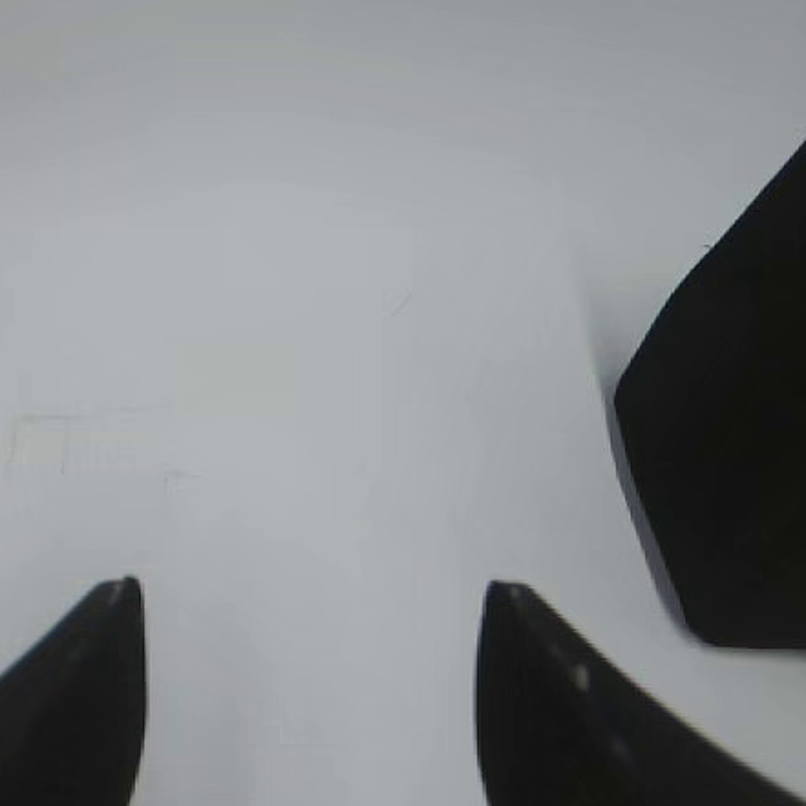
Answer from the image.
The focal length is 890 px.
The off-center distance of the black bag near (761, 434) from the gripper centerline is 14.5 cm right.
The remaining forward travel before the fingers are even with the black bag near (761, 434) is 16.9 cm.
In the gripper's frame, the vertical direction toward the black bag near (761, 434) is down.
